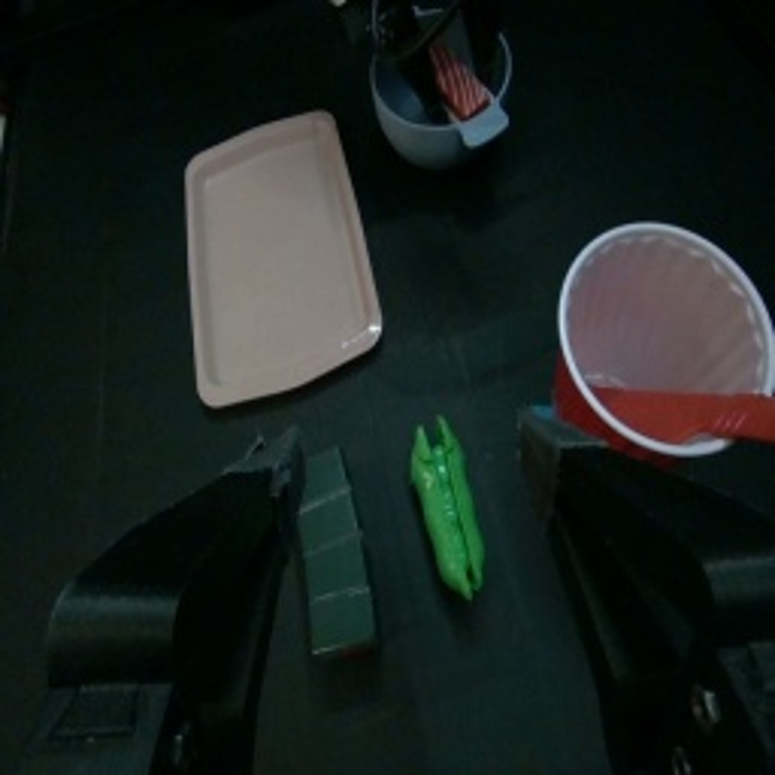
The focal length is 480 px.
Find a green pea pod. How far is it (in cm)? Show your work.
Location: (449, 513)
Endpoints: (422, 515), (473, 504)
Size in the image = √((473 - 422)² + (515 - 504)²) = 52 px
Real size ≈ 3.2 cm
Depth = focal length × real size / size in the image = 480 × 3.2 / 52 = 29.5 cm
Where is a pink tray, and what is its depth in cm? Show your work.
Location: (280, 252)
Endpoints: (240, 134), (297, 385)
Size in the image = √((297 - 240)² + (385 - 134)²) = 257 px
Real size ≈ 22.8 cm
Depth = focal length × real size / size in the image = 480 × 22.8 / 257 = 42.6 cm
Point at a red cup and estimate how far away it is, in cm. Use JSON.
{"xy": [667, 337], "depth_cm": 28.2}
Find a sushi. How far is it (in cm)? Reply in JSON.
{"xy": [455, 71], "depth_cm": 37.9}
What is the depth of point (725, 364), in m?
0.251
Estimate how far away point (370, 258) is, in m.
0.413
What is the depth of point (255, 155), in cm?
47.0
